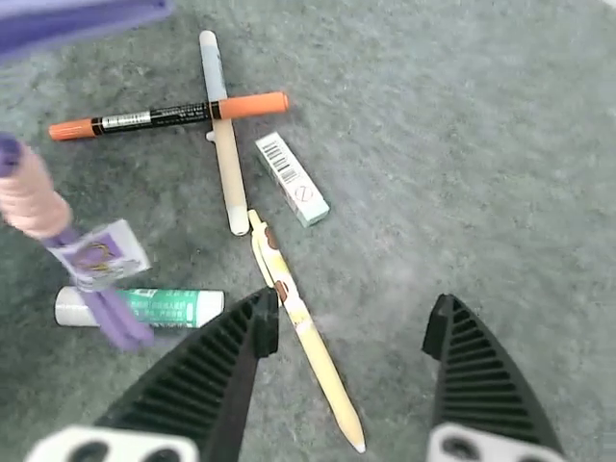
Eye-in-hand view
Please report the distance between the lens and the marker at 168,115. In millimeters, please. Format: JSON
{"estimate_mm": 265}
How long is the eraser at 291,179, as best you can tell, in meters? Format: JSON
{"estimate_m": 0.064}
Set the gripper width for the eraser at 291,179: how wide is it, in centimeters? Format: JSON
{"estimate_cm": 1.8}
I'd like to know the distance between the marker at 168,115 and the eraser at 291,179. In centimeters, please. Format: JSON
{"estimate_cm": 8.4}
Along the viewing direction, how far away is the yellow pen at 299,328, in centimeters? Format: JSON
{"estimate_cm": 23.8}
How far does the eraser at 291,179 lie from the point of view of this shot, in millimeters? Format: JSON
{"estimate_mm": 264}
